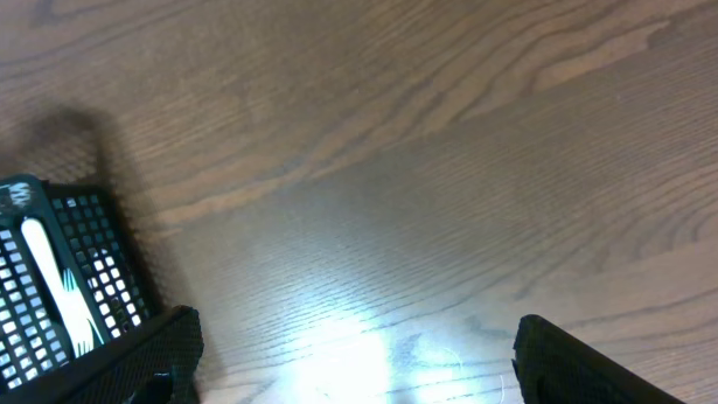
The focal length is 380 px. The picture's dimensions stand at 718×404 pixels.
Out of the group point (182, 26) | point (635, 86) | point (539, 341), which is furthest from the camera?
point (182, 26)

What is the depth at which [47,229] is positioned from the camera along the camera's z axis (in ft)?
1.262

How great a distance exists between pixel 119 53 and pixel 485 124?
0.358m

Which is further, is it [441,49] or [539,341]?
[441,49]

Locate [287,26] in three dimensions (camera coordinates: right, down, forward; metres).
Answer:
(-0.066, -0.163, 0.350)

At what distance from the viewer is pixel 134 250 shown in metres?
0.388

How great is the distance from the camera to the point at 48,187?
12.17 inches

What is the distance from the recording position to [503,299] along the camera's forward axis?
14.37 inches

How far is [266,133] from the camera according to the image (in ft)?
1.192

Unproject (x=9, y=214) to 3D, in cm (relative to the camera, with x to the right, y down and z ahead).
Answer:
(-34.7, 1.2, 37.0)

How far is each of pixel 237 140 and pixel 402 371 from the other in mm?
282

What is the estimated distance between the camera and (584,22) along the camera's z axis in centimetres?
33.0

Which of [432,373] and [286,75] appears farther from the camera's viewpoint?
[432,373]

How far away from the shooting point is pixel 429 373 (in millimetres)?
380

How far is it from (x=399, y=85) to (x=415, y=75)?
0.65 inches

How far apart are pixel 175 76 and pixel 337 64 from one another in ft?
0.521

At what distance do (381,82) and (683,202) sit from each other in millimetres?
294

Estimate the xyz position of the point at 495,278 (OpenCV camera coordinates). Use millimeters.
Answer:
(131, 73, 363)

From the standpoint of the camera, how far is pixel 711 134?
0.333 metres

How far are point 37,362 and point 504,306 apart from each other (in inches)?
17.94

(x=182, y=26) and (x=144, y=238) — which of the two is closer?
(x=182, y=26)

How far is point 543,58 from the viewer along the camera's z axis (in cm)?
33.6

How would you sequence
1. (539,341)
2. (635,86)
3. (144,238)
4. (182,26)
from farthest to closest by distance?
(144,238) → (182,26) → (635,86) → (539,341)
